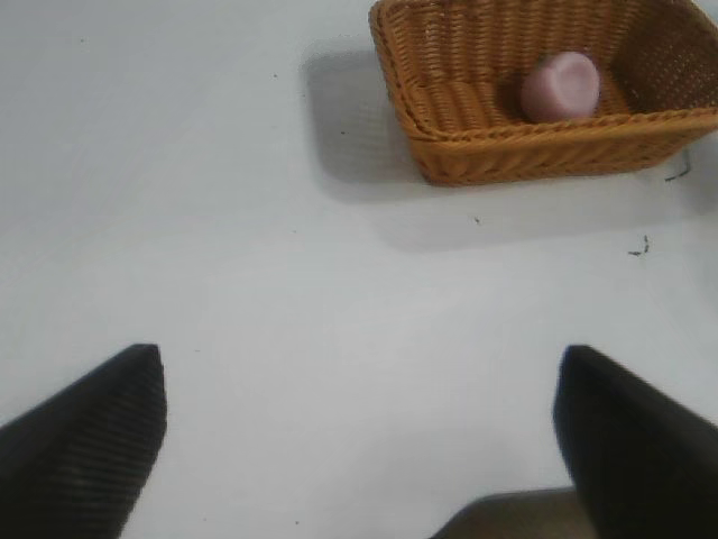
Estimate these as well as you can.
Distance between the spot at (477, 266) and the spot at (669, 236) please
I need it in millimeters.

It comes to 144 mm.

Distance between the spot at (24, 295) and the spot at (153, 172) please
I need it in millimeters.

It comes to 125 mm.

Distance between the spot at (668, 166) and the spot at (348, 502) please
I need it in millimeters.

It comes to 350 mm.

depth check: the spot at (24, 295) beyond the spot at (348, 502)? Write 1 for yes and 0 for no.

1

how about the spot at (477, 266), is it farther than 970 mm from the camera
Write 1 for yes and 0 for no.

0

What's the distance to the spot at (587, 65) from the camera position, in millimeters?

449 mm or so.

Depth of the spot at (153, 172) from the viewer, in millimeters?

It's about 442 mm away.

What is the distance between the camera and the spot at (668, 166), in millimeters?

Depth: 457 mm.

